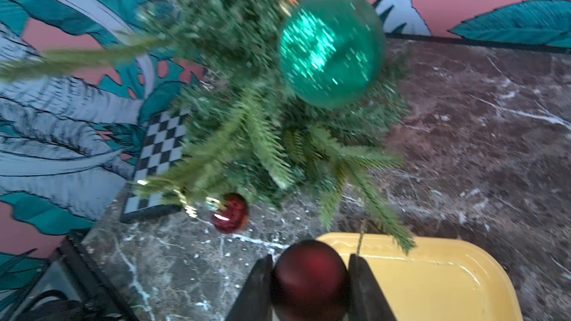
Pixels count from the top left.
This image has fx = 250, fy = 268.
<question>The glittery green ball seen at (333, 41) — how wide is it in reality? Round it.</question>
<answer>Close to 5 centimetres.</answer>
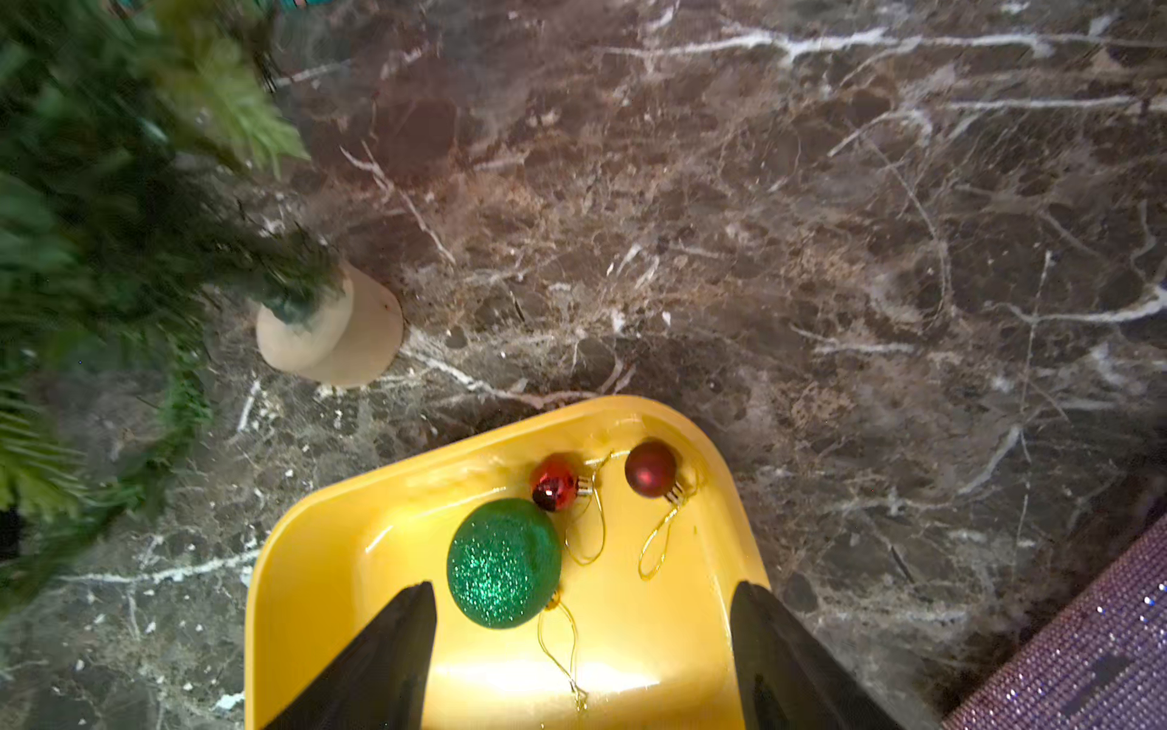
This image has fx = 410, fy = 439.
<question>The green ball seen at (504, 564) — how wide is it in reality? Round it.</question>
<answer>Close to 5 centimetres.</answer>
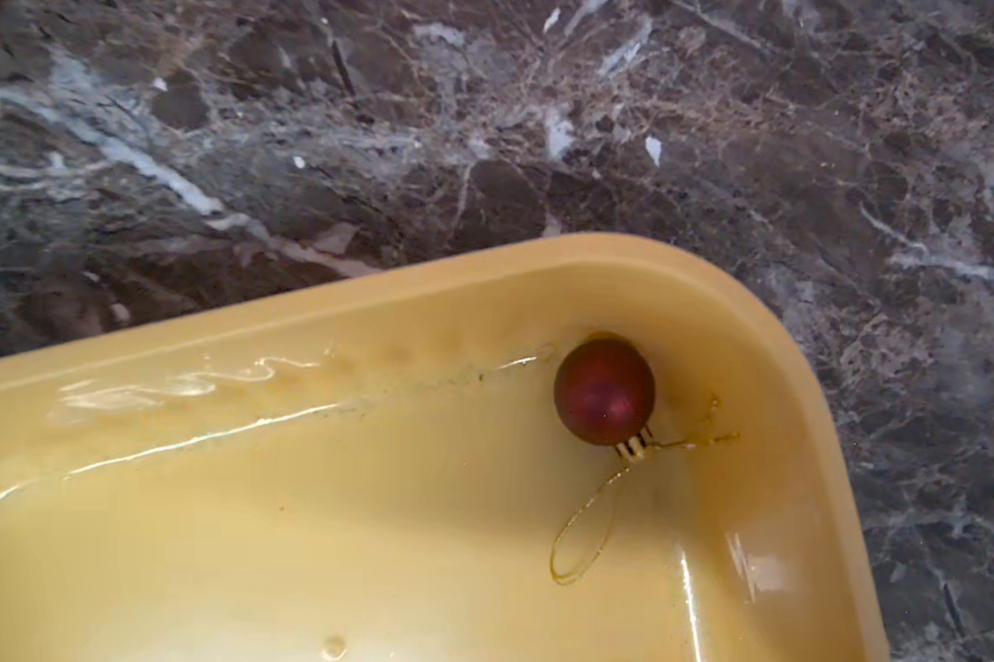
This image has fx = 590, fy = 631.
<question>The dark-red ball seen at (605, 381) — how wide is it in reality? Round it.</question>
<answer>Close to 3 centimetres.</answer>
